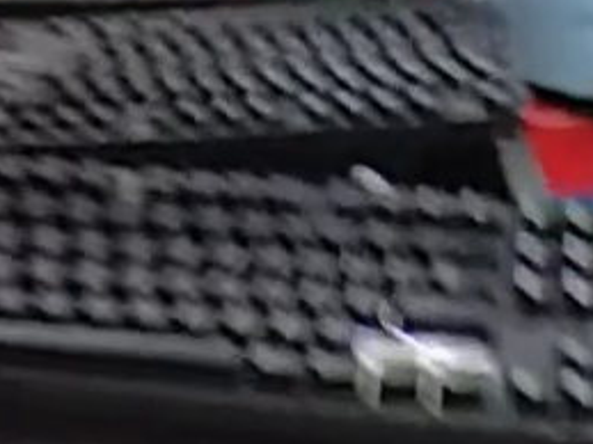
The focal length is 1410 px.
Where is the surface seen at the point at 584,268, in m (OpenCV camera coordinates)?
(0.119, 0.019, 0.575)

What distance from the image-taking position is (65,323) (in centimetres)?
56.3

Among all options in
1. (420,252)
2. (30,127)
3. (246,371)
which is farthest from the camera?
(30,127)

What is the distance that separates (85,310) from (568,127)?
0.756 m

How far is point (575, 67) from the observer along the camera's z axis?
1.192m

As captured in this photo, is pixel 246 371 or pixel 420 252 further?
pixel 420 252

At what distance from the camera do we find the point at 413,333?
55.5 cm

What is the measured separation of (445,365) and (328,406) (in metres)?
0.049

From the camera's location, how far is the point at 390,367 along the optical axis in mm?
547

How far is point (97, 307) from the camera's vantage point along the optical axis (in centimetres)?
56.3

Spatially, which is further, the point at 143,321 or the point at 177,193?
the point at 177,193

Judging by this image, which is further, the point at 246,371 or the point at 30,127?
the point at 30,127

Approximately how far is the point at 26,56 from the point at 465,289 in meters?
0.412

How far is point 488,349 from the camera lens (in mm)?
548

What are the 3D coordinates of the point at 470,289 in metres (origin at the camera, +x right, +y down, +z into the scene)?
(0.071, 0.027, 0.570)

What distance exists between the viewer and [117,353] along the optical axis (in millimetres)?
556

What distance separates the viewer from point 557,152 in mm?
1256

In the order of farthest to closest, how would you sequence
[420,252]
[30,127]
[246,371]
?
[30,127] > [420,252] > [246,371]

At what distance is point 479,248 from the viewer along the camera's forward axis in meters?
0.593

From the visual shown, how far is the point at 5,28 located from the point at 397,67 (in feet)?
0.834

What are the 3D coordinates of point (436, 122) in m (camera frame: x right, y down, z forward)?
(0.074, -0.052, 0.746)

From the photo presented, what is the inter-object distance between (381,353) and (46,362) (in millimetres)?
131

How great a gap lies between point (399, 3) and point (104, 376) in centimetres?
41.5
